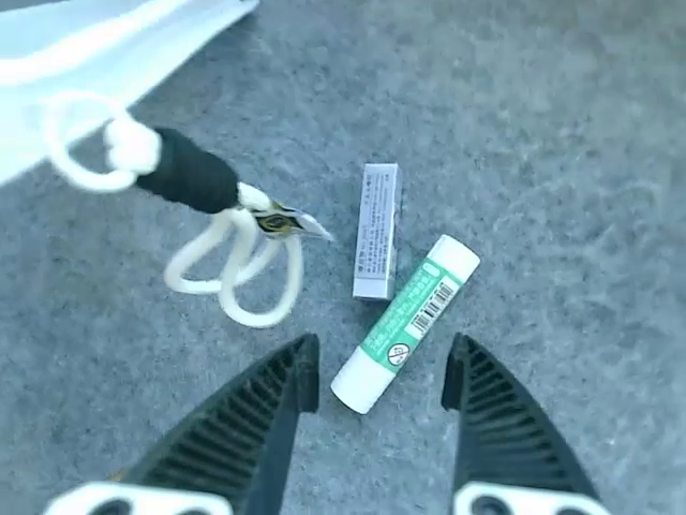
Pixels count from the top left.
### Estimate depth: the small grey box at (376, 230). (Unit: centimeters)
21.2 centimeters

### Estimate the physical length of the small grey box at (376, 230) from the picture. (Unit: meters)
0.061 meters

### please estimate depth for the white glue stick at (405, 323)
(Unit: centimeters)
20.2 centimeters

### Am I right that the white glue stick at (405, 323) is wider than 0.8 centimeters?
Yes

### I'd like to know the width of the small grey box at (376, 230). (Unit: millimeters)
16 millimeters

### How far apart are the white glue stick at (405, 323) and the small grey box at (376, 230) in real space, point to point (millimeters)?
43 millimeters

